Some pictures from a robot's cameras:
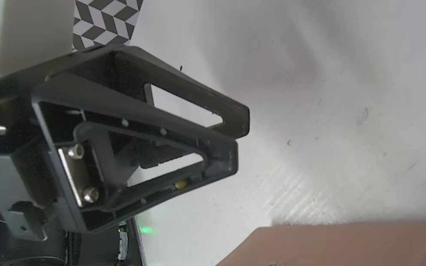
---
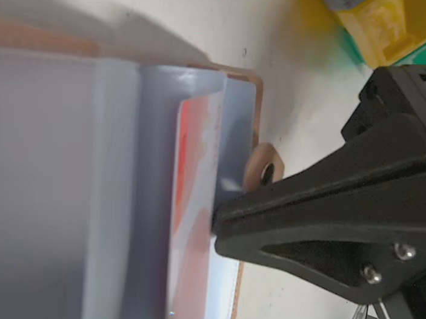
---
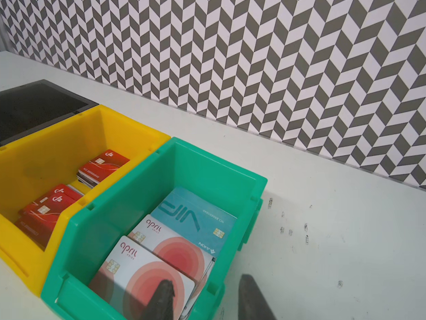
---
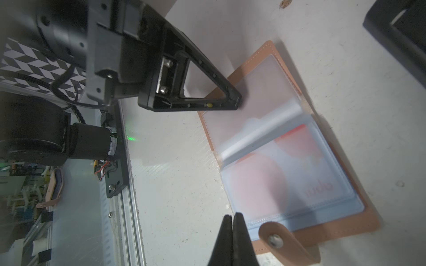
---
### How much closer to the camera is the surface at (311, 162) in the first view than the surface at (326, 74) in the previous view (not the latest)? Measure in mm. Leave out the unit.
249

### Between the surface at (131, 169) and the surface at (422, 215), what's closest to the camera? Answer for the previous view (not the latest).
surface at (131, 169)

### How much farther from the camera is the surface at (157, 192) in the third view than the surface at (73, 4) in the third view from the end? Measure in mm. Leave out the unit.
197

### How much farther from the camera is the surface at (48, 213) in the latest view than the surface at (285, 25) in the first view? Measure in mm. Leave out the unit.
298

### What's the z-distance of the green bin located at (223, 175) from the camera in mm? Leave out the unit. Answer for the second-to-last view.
267

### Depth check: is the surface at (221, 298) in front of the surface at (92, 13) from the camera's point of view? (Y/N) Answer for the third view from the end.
N.

